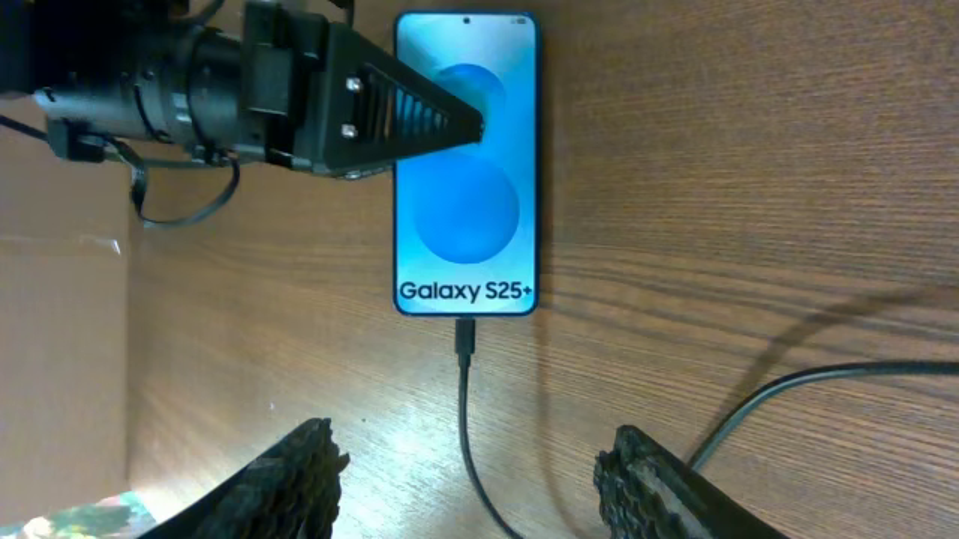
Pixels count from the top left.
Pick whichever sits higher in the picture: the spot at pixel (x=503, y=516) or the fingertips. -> the fingertips
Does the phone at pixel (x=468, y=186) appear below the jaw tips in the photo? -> no
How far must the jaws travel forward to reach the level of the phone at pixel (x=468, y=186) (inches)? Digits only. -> 7.0
